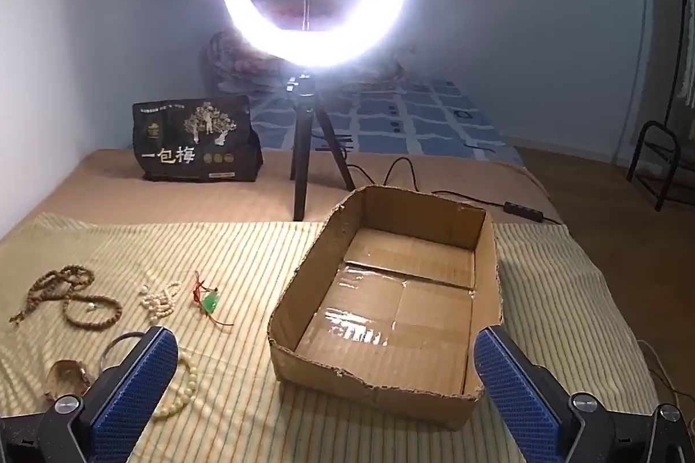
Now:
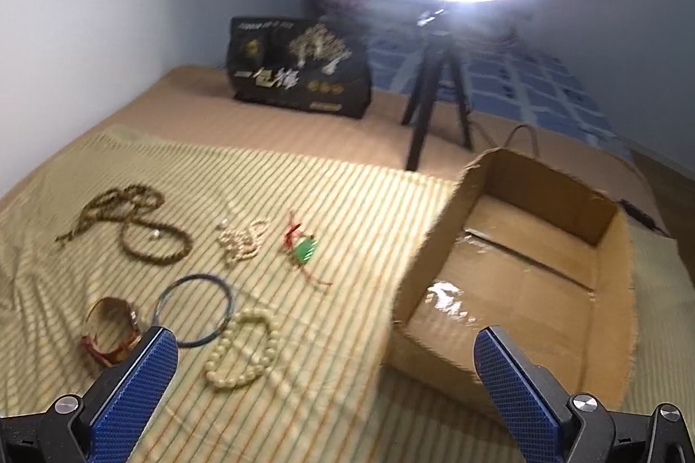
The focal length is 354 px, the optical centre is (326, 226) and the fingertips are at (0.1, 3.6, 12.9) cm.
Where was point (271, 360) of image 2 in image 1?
[193, 390]
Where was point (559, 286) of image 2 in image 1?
[438, 291]
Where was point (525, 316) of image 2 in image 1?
[406, 322]
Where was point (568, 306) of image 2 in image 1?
[448, 306]
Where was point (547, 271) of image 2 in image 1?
[424, 281]
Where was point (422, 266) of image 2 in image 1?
[295, 297]
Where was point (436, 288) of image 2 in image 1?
[320, 314]
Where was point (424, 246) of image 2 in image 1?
[292, 281]
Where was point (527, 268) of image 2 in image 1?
[405, 282]
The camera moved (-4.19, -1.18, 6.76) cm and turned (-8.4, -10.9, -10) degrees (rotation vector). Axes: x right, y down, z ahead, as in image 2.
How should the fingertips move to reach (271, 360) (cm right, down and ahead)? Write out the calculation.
Match in image 1: (193, 390)
Lens distortion: too large to triangulate
Estimated depth ≈ 23.9 cm
Right of the camera ≈ -3.9 cm
Down from the camera ≈ 9.6 cm
Offset = (right, down, depth) − fingertips = (-3.9, 9.6, 23.9) − (0.1, 3.6, 12.9) = (-4.0, 6.0, 11.0) cm
Would the fingertips close on that exact spot? no
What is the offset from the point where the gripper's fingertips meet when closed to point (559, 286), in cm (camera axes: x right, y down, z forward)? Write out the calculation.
Match in image 1: (438, 291)
Lens distortion: too large to triangulate
Estimated depth ≈ 27.7 cm
Right of the camera ≈ 22.0 cm
Down from the camera ≈ 5.6 cm
Offset = (right, down, depth) − fingertips = (22.0, 5.6, 27.7) − (0.1, 3.6, 12.9) = (21.9, 2.0, 14.8) cm
Would the fingertips close on that exact spot? no
